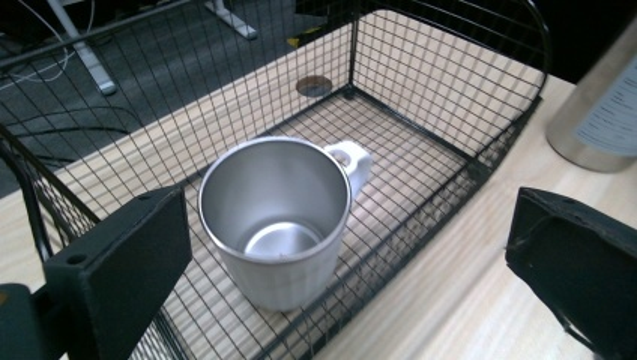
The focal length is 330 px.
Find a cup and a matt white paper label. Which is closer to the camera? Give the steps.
Cup: at (280, 191), depth ≈ 25.6 cm
Matt white paper label: at (607, 129), depth ≈ 30.5 cm
Compare the depths: 25.6 < 30.5
Closer: cup
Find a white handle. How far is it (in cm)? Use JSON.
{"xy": [346, 150], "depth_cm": 22.5}
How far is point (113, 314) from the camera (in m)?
0.06
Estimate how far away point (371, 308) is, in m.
0.26
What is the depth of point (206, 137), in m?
0.38
